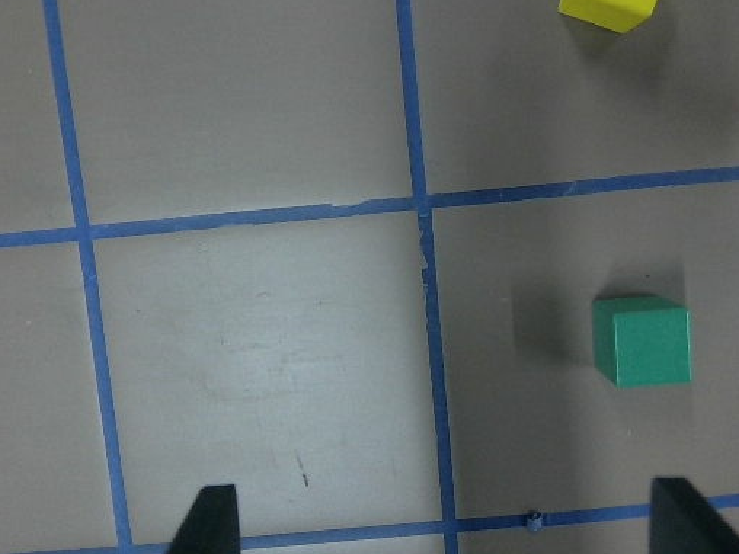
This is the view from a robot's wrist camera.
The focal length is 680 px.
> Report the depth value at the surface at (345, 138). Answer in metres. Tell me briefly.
Depth: 0.459 m.
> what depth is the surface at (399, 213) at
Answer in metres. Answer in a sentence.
It's 0.467 m away.
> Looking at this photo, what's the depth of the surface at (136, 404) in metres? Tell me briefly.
About 0.501 m from the camera.
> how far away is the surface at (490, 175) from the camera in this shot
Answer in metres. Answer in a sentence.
The camera is 0.460 m from the surface at (490, 175).
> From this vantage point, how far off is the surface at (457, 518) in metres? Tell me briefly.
Looks like 0.505 m.
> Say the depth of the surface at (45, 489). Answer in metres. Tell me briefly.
Looks like 0.518 m.
